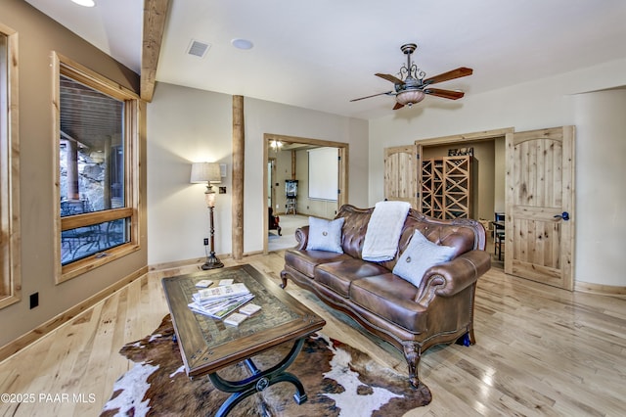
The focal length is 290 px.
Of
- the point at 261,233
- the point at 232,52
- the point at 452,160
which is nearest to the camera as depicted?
the point at 232,52

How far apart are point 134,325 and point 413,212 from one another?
2.94 meters

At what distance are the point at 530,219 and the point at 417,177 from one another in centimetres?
199

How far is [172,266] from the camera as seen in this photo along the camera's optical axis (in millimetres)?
4355

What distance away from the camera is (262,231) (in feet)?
17.2

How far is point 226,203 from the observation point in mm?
4844

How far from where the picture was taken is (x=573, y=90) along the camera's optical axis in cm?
366

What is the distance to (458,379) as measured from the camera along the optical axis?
1962 millimetres

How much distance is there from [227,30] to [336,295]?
276 centimetres

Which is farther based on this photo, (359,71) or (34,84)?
(359,71)

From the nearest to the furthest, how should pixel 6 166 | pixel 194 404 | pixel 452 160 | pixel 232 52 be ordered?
pixel 194 404
pixel 6 166
pixel 232 52
pixel 452 160

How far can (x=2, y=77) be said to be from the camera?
217cm

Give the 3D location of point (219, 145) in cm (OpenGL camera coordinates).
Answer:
(-154, 104, -471)

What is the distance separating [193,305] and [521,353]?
2.52m

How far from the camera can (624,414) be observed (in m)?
1.67

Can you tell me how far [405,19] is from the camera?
2.58 metres

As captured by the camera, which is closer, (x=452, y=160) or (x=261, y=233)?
(x=261, y=233)

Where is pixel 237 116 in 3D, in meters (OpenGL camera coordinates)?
(-1.27, 1.53, -4.79)

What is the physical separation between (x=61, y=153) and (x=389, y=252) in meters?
3.39

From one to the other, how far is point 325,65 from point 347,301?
2.80 meters

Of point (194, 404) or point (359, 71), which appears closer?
point (194, 404)

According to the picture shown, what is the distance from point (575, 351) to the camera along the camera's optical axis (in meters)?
2.29

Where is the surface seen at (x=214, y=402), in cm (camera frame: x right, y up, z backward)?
(-59, -116, -171)
